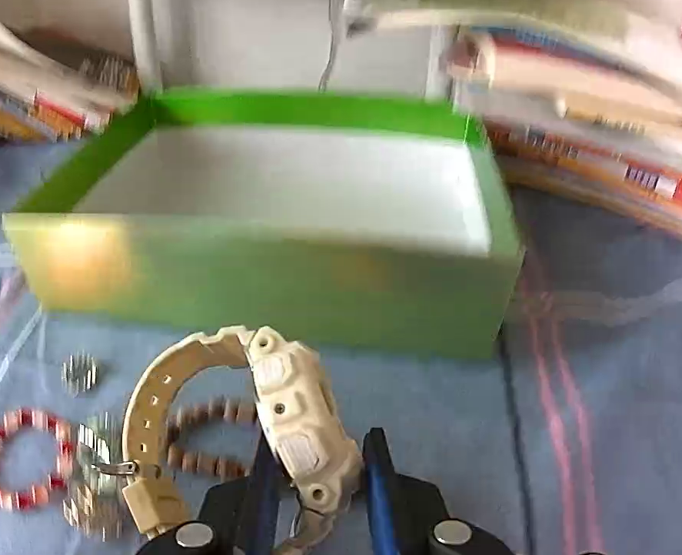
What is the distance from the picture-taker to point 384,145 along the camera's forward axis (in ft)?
1.237

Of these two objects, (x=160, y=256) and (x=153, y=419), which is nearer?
(x=153, y=419)

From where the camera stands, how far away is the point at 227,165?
387mm

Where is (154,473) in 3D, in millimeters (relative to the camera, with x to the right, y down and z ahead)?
(-50, 52, 112)

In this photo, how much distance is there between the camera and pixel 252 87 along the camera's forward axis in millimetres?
589

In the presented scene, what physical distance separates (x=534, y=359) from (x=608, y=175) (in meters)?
0.215

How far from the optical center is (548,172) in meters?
0.369

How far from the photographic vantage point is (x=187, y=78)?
583 millimetres

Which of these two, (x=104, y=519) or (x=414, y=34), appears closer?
(x=104, y=519)

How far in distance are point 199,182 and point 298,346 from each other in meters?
0.302

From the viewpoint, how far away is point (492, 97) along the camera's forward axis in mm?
340

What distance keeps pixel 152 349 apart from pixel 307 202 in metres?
0.165

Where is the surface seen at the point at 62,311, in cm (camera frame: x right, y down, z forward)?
(-17.4, 1.8, 25.9)

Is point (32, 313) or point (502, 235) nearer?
point (502, 235)

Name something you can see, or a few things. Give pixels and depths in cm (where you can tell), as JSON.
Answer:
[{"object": "open green cardboard box", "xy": [271, 279], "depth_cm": 22.1}, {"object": "blue striped bedsheet", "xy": [677, 408], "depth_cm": 21.6}, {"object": "red-and-pink bead bracelet", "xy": [23, 469]}]

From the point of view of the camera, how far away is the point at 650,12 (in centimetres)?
43.8

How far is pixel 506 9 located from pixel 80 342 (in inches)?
13.89

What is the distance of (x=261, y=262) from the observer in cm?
21.5
